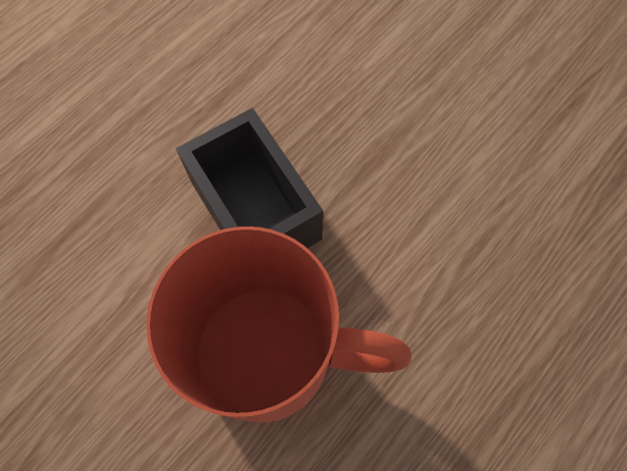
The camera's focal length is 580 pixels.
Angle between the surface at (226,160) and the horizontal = 90 deg
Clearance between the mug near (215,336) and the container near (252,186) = 0.5 centimetres
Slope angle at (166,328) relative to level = 89 deg
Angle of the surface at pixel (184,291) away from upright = 1 deg
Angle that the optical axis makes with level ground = 70 deg
